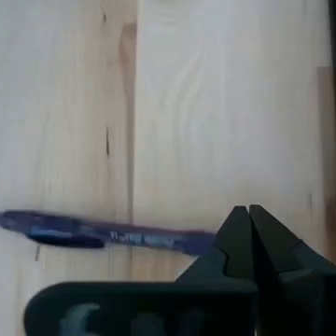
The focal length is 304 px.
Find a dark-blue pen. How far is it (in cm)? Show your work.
Position in the image: (93, 234)
Endpoints: (93, 247), (96, 220)
Span in the image = √((96 - 93)² + (247 - 220)²) = 27 px
Real span ≈ 1.2 cm
Depth = focal length × real span / span in the image = 304 × 1.2 / 27 = 13.5 cm
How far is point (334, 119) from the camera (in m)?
0.139
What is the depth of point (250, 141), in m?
0.141
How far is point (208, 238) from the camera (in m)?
0.133
